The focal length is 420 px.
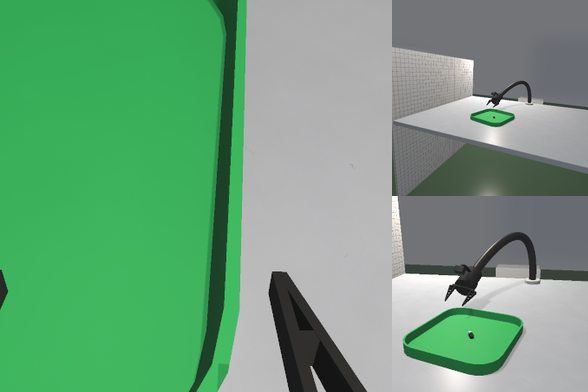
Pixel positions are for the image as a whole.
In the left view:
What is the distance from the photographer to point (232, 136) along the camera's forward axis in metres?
0.178

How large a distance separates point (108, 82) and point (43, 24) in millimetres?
56

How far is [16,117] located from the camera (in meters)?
0.196

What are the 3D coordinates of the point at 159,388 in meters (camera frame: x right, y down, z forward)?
(-0.012, 0.066, 0.145)

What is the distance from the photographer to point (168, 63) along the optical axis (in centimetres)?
23.6

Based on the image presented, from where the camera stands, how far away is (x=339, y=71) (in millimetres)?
266

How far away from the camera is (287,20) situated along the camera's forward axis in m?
0.287

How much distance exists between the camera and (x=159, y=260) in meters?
0.171

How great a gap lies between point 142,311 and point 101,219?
43 millimetres

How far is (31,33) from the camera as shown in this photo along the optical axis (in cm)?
22.9

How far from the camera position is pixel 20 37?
0.226 meters

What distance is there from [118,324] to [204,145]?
0.096 metres

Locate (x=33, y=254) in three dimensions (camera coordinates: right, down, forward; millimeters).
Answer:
(-63, 23, 162)

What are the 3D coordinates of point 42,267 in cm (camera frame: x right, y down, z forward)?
(-5.8, 2.7, 16.0)

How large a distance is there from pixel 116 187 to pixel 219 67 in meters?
0.102

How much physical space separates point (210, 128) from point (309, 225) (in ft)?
0.222

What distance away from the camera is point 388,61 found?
0.924ft
